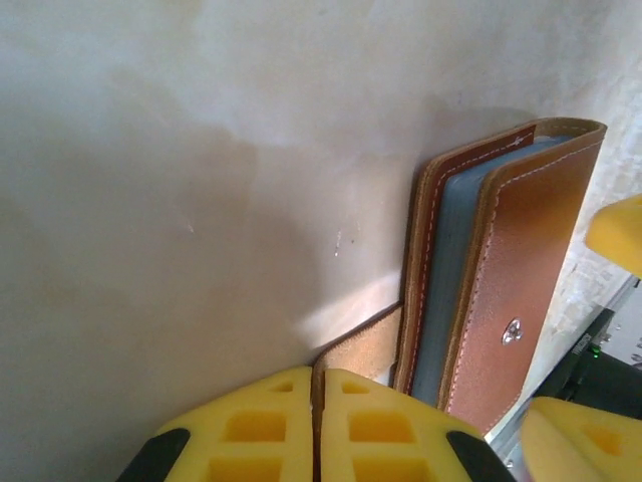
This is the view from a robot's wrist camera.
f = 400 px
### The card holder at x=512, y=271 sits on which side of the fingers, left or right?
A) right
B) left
A

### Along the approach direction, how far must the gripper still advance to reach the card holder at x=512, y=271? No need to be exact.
2 cm

